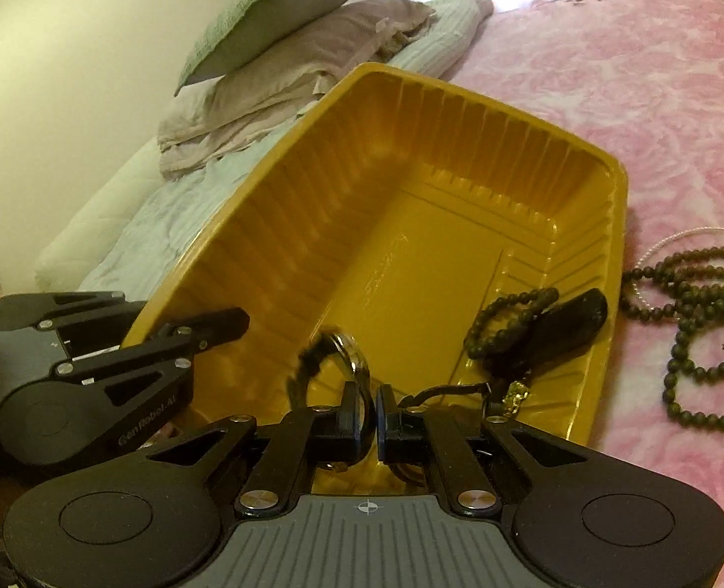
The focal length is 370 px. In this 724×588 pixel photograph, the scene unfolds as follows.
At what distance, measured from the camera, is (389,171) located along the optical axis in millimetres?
265

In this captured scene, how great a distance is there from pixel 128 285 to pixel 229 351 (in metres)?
0.31

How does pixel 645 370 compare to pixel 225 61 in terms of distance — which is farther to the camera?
pixel 225 61

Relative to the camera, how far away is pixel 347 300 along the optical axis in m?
0.22

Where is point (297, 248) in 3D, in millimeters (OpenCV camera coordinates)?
(-40, -28, 226)

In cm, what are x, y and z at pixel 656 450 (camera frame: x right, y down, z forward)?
(13.9, 7.3, 12.2)

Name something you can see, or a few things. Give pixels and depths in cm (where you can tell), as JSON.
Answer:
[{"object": "small gold charm", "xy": [514, 397], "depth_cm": 17.4}, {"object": "wristwatch", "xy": [346, 353]}, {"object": "yellow plastic tray", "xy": [418, 174], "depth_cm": 26.4}, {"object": "thin pale bead string", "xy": [673, 238]}, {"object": "long dark bead necklace", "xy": [705, 318]}, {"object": "dark bead bracelet", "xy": [507, 318]}]

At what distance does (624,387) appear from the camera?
0.15 meters

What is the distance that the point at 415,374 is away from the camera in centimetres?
20.2

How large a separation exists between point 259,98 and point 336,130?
52.3cm

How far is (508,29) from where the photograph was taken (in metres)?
0.72

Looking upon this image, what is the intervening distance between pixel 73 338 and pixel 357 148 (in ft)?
0.71

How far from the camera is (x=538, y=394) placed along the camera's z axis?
16.5cm

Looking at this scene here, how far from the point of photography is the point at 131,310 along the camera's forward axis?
6.29 inches

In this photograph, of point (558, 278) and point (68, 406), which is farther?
point (558, 278)

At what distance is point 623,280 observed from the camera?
18.7 centimetres

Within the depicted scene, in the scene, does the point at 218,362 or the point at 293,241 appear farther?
the point at 293,241

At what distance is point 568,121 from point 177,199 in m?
0.65
